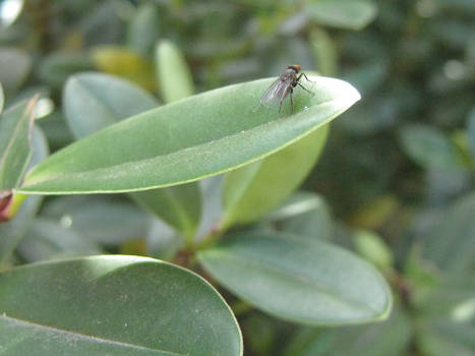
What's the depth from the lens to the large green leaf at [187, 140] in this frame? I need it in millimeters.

Roughly 157 millimeters.

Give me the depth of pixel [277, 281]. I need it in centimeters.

About 19.0 centimeters from the camera.

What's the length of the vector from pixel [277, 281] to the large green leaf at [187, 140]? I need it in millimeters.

Roughly 46 millimeters in a straight line.

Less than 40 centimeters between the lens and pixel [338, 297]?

yes

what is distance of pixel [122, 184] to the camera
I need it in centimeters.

The camera is 15.0 centimeters from pixel [122, 184].

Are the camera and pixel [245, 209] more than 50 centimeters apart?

no

